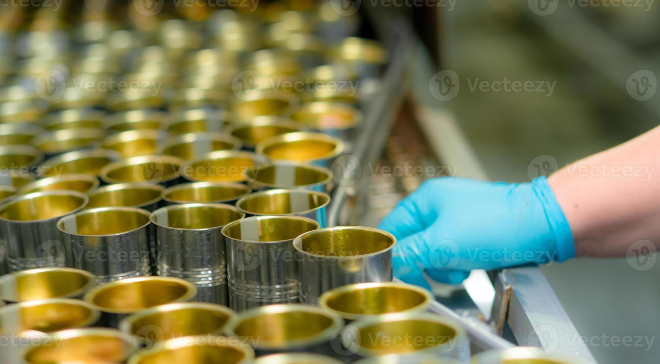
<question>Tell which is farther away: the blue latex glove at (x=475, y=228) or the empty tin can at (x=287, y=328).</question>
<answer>blue latex glove</answer>
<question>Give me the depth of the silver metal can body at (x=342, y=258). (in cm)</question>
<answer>65.8</answer>
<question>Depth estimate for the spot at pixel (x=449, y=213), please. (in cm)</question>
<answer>93.8</answer>
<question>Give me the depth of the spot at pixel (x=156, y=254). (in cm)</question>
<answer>76.1</answer>
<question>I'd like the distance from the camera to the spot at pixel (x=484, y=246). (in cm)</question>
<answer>90.0</answer>
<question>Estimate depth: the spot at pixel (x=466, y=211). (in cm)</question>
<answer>92.7</answer>
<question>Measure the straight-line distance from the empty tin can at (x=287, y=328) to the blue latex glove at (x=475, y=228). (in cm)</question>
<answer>33.6</answer>
